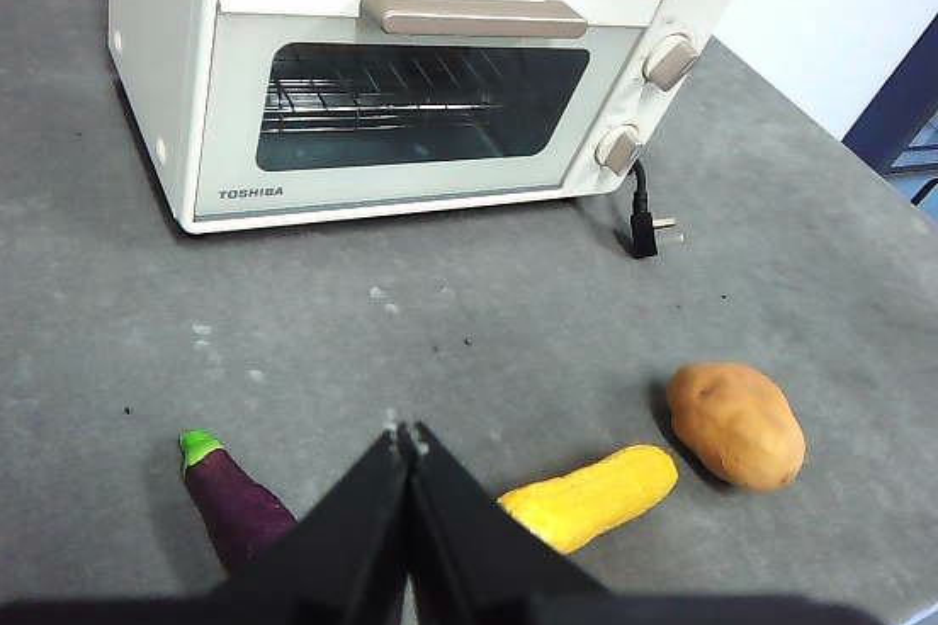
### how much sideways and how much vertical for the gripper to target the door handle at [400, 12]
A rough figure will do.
Left 0 cm, up 7 cm.

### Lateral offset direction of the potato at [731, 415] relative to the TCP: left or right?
Right.

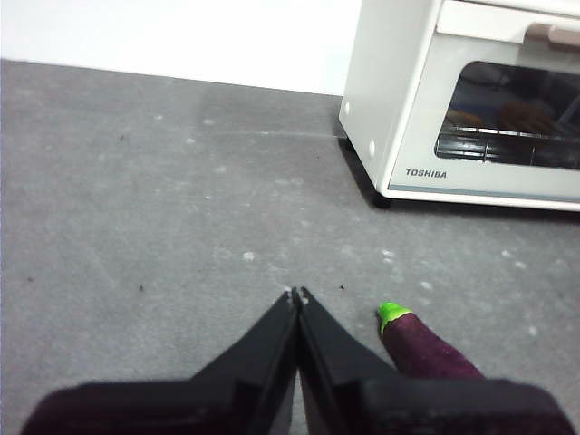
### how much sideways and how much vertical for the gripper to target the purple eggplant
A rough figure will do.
Right 7 cm, down 9 cm.

